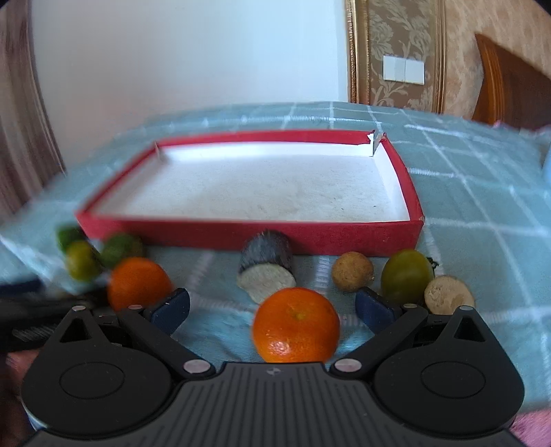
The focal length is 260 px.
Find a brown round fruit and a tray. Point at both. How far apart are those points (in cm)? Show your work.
Brown round fruit: at (353, 269), depth ≈ 14.9 cm
Tray: at (339, 196), depth ≈ 24.8 cm
Difference in the image plane ≈ 5.9 cm
Depth difference = 24.8 - 14.9 = 9.9 cm
Straight-line distance = sqrt(difference in the image plane^2 + depth difference^2) = sqrt(5.9^2 + 9.9^2) = 11.5 cm
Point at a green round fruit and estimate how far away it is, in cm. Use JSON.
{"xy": [121, 246], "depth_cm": 17.6}
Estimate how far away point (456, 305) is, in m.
0.11
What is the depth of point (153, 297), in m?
0.14
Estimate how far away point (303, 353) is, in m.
0.10
